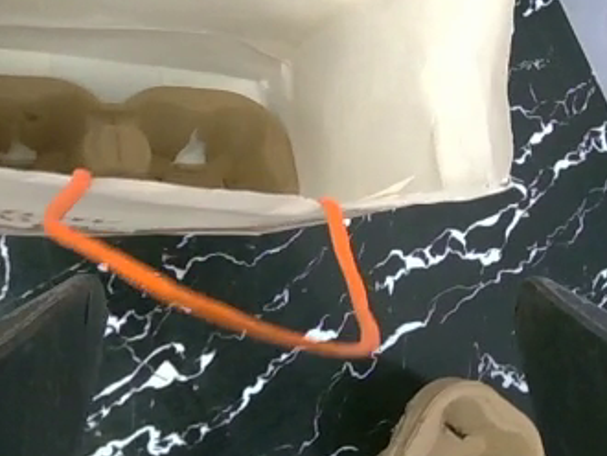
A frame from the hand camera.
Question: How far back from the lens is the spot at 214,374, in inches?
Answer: 19.0 inches

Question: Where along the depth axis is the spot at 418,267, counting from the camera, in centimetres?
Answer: 54.9 centimetres

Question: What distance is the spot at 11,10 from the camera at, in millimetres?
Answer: 375 millimetres

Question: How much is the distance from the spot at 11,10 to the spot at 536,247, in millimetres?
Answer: 430 millimetres

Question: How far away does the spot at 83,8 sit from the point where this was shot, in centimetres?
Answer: 38.2 centimetres

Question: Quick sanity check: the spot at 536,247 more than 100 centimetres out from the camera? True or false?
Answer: False

